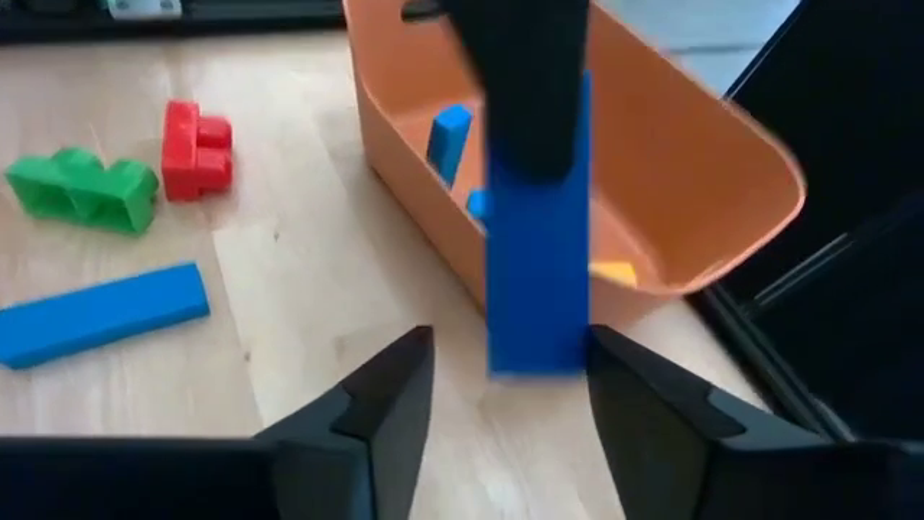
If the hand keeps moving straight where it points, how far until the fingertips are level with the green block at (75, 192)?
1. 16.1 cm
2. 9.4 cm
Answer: 1. 16.1 cm
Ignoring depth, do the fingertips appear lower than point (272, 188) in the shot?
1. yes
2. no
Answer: 1. yes
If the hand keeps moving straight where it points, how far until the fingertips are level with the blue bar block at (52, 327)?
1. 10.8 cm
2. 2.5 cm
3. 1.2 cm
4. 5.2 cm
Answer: 1. 10.8 cm
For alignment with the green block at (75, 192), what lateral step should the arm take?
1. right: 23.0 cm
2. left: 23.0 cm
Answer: 2. left: 23.0 cm
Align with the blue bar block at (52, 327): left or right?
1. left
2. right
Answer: 1. left
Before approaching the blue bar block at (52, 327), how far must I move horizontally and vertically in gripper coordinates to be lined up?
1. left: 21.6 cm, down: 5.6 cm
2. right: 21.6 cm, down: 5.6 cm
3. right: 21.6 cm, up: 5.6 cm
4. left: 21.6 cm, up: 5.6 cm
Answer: 1. left: 21.6 cm, down: 5.6 cm
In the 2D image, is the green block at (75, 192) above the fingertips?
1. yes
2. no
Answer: 1. yes
